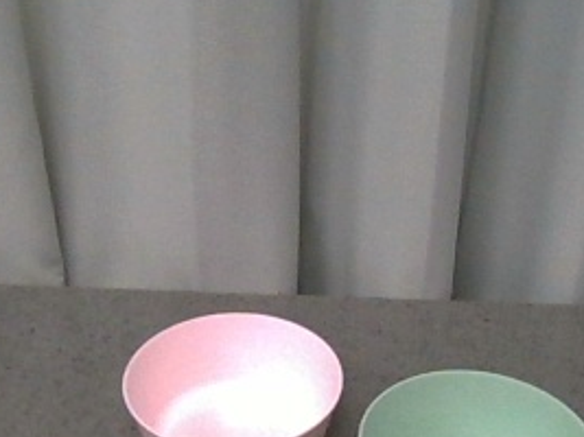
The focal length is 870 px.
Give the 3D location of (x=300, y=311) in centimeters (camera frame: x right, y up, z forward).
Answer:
(0.6, -6.6, 61.5)

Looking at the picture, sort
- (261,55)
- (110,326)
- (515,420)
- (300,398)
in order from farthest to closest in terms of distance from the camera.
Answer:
(110,326) → (261,55) → (300,398) → (515,420)

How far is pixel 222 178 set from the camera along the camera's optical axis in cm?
58.5

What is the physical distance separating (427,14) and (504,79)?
0.286 ft

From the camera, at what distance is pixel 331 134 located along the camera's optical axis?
1.966 feet

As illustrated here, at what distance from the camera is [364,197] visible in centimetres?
60.9

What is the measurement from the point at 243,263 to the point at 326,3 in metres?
0.186

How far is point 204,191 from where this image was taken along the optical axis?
0.592 metres

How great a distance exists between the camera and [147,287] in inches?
25.35

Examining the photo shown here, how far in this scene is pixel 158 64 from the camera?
0.553m

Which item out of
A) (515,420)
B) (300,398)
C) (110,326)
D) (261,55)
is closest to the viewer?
(515,420)

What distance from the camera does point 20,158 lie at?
0.587 m

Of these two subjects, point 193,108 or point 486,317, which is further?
point 486,317

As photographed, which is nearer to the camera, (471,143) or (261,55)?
(261,55)

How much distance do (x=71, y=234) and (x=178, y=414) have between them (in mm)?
190

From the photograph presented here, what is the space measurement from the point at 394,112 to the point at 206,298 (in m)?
0.188

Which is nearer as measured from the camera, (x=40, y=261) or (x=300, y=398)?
(x=300, y=398)

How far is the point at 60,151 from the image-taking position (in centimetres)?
59.9

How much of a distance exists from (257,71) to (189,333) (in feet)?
0.553

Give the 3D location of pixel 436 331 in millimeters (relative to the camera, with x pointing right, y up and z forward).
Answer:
(99, -78, 594)

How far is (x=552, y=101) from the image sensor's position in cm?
59.1

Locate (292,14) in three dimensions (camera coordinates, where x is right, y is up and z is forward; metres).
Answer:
(0.000, 0.124, 0.546)

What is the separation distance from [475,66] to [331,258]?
0.172 m
